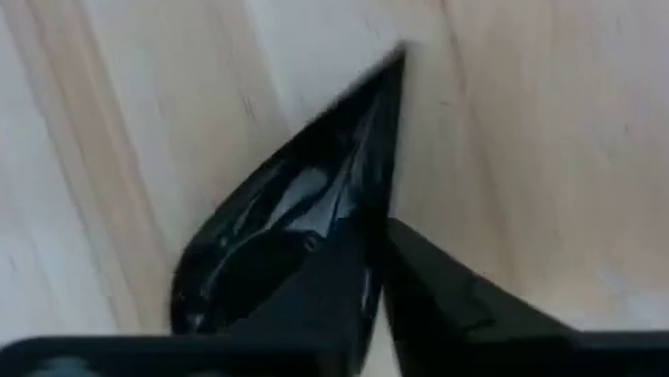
How far away from the viewer does the leaf-shaped mini plate at pixel (x=296, y=218) sit?
(A) 2.6 cm
(B) 10.5 cm
(C) 21.2 cm
(D) 5.2 cm
B

Estimate depth: the spot at (x=576, y=225).
(A) 1.7 cm
(B) 5.5 cm
(C) 3.1 cm
(D) 9.9 cm
D

How far does the leaf-shaped mini plate at pixel (x=296, y=218) sit from the spot at (x=235, y=205)?
(A) 1.6 cm
(B) 2.9 cm
A

How much distance separates the camera from the spot at (x=292, y=134)?
(A) 3.3 cm
(B) 11.0 cm
(C) 6.0 cm
(D) 20.0 cm
B

Distance of the spot at (x=98, y=99) from the lens?
(A) 12.0 cm
(B) 7.5 cm
(C) 2.9 cm
(D) 4.6 cm
A

Give the depth of the spot at (x=462, y=232) relative to the camera.
(A) 10.5 cm
(B) 5.1 cm
A

how far away is the spot at (x=235, y=205) from the camera in this shot
(A) 10.9 cm
(B) 2.9 cm
(C) 21.1 cm
(D) 5.6 cm
A

If you stretched a string from the spot at (x=98, y=99) straight to the spot at (x=668, y=148), how long would it be?
(A) 13.6 cm
(B) 9.4 cm
A

